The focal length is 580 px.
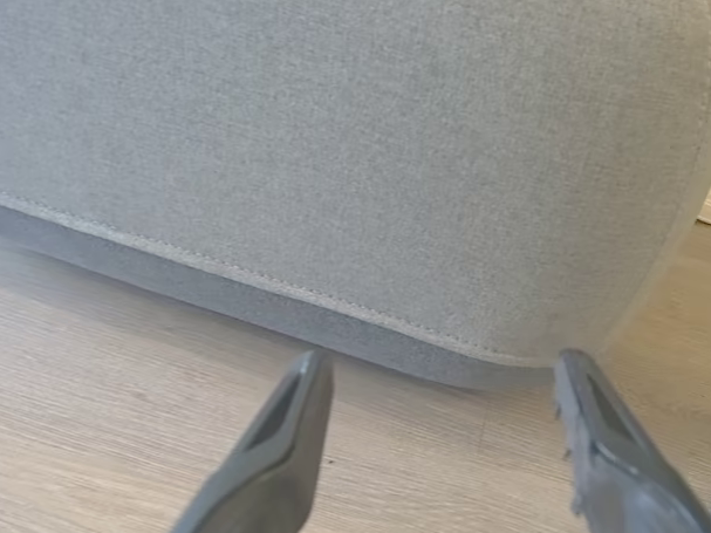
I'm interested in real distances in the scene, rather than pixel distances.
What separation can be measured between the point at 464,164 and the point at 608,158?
0.068 m

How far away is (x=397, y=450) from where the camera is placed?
42.5 cm

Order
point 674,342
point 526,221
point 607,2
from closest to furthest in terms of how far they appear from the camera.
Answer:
1. point 607,2
2. point 526,221
3. point 674,342

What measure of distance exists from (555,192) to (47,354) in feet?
1.258

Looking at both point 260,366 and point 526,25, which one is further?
point 260,366

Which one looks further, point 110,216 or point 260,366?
point 260,366

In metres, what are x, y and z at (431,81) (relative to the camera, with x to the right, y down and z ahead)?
(0.034, -0.082, 0.257)

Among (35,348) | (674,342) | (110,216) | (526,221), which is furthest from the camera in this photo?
(674,342)

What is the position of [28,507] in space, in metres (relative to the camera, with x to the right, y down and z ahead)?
(-0.196, 0.147, 0.373)

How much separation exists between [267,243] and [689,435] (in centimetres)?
40.2

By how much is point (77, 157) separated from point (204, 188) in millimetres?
77

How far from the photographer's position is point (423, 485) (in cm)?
40.7

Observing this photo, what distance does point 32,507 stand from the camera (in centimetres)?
37.3

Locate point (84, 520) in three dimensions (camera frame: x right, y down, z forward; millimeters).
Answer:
(-163, 155, 370)

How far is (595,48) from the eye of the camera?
23.6cm

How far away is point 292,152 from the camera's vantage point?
11.89 inches

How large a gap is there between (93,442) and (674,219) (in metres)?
0.391

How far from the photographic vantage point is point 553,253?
28.8 cm

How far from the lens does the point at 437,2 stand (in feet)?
0.802

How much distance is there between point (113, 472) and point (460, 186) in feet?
0.960

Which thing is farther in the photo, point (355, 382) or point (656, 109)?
point (355, 382)

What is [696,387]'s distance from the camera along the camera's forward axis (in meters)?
0.507

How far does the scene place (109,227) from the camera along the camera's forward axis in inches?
15.27
